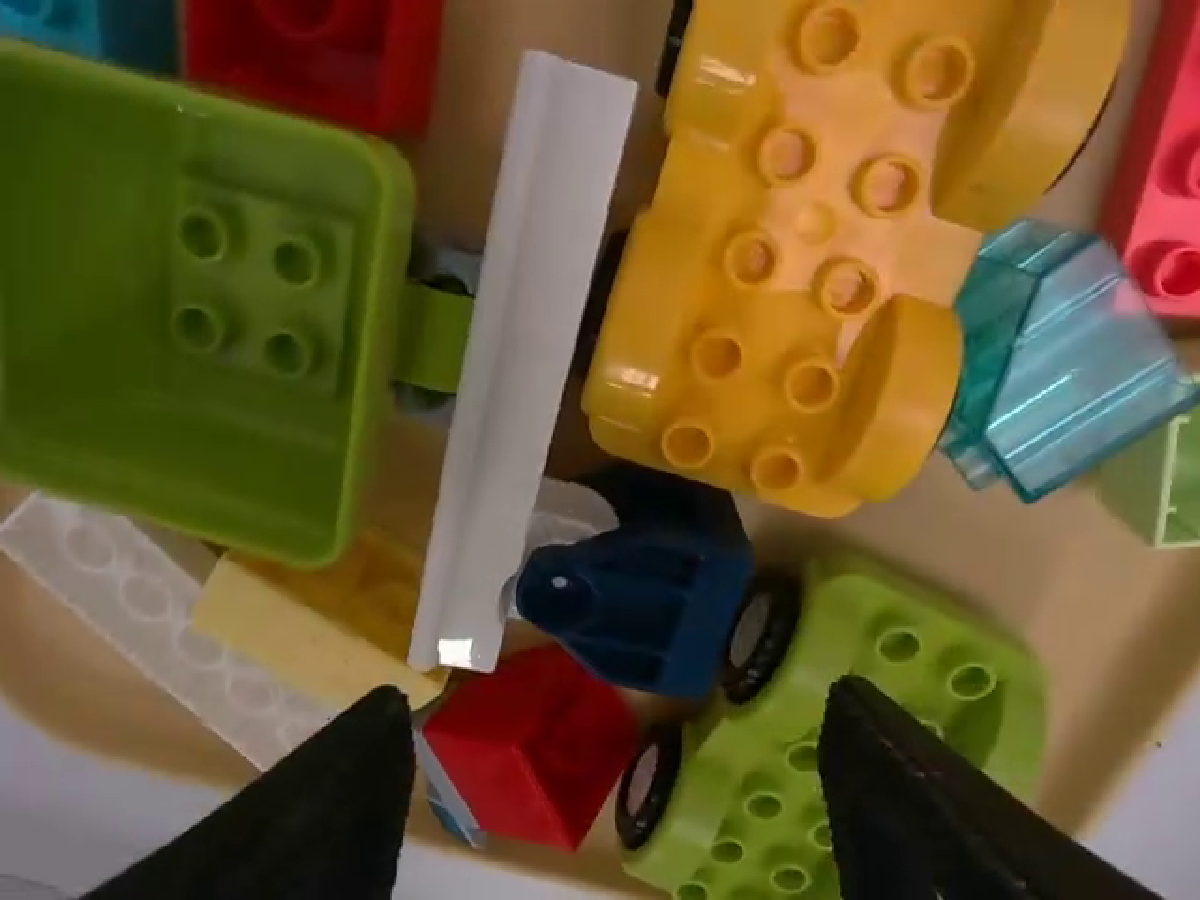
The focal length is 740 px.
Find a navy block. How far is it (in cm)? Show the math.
Position in the image: (647, 589)
Edges: (543, 547), (739, 611)
Size in the image = sqrt((739 - 543)**2 + (611 - 547)**2) = 206 px
Actual size ~ 3.7 cm
Depth = focal length * actual size / size in the image = 740 * 3.7 / 206 = 13.3 cm
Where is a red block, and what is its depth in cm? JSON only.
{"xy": [537, 747], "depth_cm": 15.8}
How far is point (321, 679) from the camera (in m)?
0.144
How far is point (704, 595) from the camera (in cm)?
12.9
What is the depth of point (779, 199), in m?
0.115
